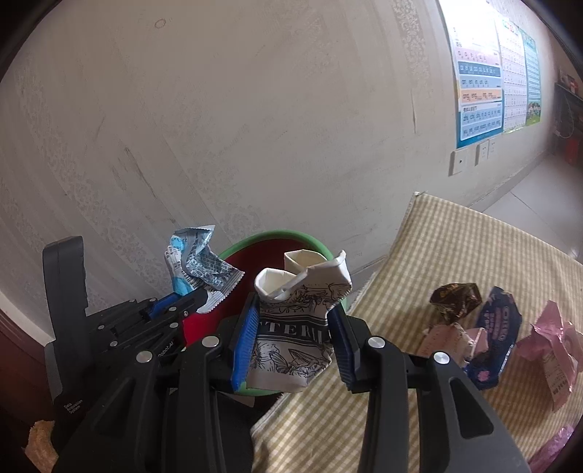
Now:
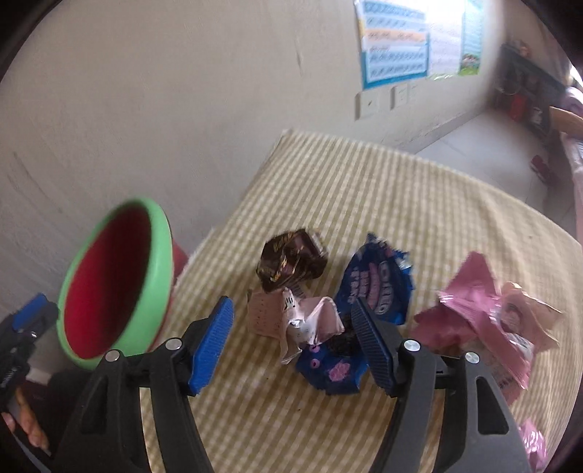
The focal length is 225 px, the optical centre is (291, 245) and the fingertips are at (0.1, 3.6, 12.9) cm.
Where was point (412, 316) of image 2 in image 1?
[517, 341]
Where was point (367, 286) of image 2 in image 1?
[493, 322]
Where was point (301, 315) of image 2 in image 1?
[471, 339]
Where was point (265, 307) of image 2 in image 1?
[438, 336]
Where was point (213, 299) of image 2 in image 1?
[384, 332]
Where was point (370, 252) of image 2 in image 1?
[497, 300]
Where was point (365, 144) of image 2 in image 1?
[478, 213]
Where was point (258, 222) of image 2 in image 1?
[415, 272]
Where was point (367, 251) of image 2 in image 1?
[495, 300]
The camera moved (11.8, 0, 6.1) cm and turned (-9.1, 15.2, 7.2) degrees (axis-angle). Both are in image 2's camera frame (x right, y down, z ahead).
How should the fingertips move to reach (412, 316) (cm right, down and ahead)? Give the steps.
Same point in image 1: (517, 341)
Lens distortion: too large to triangulate
Depth ≈ 15.0 cm
Right of the camera ≈ 9.3 cm
Down from the camera ≈ 5.5 cm
Offset = (right, down, depth) − fingertips = (9.3, 5.5, 15.0) − (0.1, 3.6, 12.9) = (9.2, 1.9, 2.1) cm
Would closing now pinch that exact spot? no
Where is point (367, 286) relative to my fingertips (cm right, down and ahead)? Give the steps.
Same point in image 1: (493, 322)
Lens distortion: too large to triangulate
Depth ≈ 13.4 cm
Right of the camera ≈ 4.7 cm
Down from the camera ≈ 2.6 cm
Offset = (right, down, depth) − fingertips = (4.7, 2.6, 13.4) − (0.1, 3.6, 12.9) = (4.6, -1.0, 0.5) cm
Would closing now pinch that exact spot? maybe
